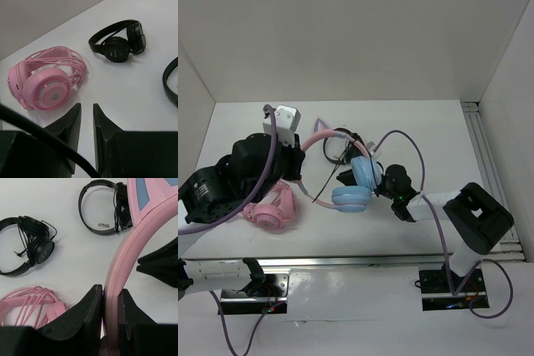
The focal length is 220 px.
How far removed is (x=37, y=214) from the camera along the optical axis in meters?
0.61

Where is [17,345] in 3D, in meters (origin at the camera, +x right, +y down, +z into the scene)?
(-0.011, 0.013, 0.036)

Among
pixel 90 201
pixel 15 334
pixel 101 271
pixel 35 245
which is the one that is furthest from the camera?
pixel 90 201

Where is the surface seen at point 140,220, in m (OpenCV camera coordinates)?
(0.031, -0.028, 0.126)

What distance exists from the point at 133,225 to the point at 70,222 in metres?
0.49

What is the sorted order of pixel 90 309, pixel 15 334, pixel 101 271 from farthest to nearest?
pixel 101 271 > pixel 90 309 > pixel 15 334

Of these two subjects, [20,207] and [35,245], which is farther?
[20,207]

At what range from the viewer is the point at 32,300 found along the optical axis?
1.626 feet

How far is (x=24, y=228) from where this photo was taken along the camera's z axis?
0.54 metres

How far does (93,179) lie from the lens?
0.63m

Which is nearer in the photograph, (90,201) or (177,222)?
(177,222)

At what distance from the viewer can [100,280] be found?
0.54 meters

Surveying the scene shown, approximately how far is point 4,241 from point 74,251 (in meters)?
0.18

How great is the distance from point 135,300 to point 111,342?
15.97 inches

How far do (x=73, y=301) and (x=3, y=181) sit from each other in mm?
408

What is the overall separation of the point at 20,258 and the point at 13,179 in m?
0.25

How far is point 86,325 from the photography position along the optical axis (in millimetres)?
84

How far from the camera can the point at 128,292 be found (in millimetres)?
129

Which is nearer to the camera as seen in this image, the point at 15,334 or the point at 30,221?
the point at 15,334

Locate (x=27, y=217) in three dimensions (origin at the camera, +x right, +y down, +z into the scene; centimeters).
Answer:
(-14.4, -11.6, 53.9)

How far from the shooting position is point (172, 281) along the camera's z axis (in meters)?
0.36

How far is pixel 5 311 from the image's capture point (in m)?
0.53

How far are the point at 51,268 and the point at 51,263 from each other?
0.52 inches
